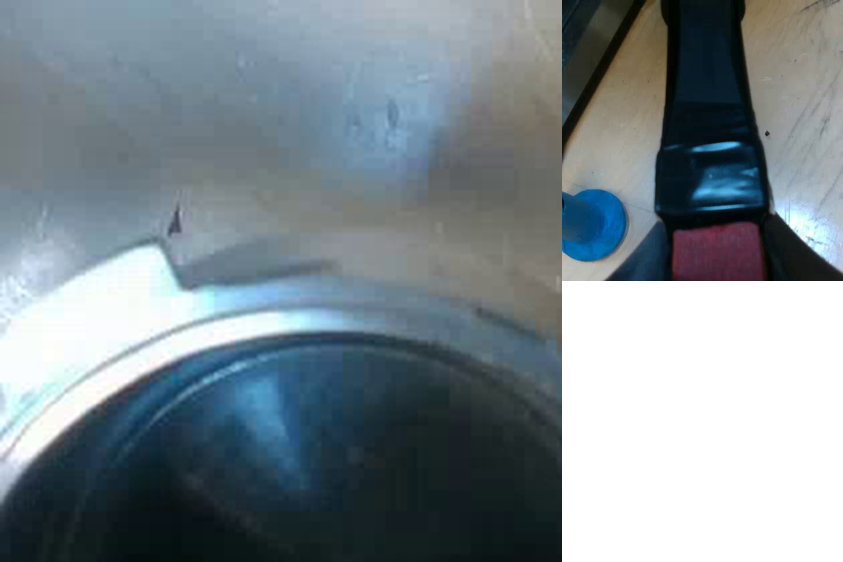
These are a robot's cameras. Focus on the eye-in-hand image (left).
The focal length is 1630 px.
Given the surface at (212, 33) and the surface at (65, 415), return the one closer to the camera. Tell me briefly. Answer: It's the surface at (65, 415).
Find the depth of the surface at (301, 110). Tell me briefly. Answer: Depth: 11.8 inches.
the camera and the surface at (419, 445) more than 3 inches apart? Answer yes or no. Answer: yes
